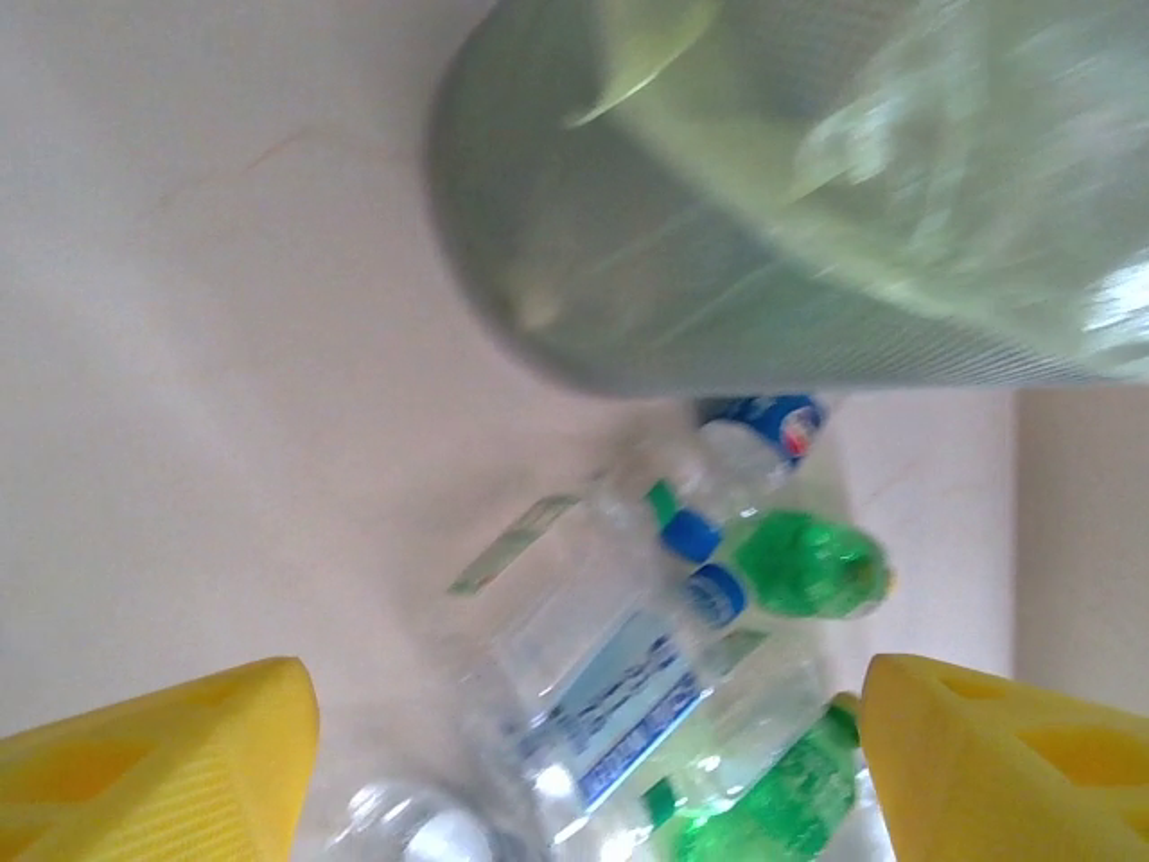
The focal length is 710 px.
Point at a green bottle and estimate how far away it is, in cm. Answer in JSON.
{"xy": [792, 812], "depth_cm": 38.3}
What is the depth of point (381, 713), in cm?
30.0
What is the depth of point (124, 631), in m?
0.246
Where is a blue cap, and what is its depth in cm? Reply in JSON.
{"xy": [688, 534], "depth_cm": 37.7}
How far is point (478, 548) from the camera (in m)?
0.331
